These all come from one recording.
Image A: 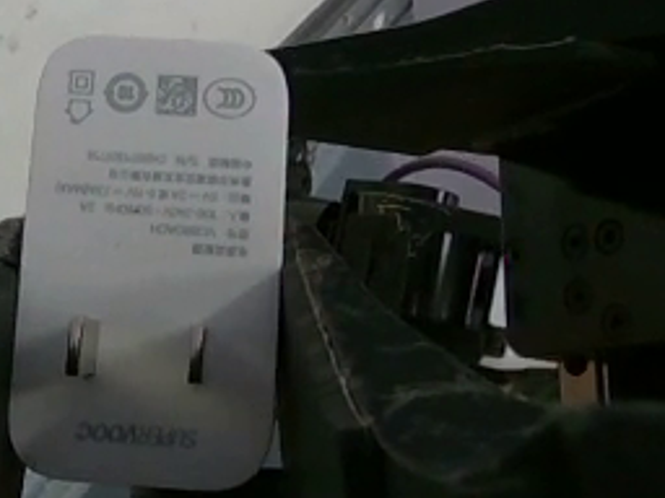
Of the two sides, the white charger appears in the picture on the left.
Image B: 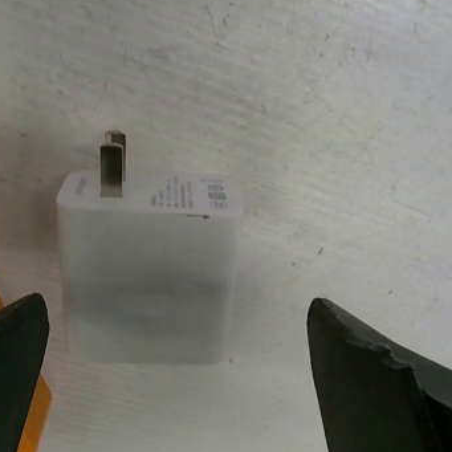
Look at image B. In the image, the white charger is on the left.
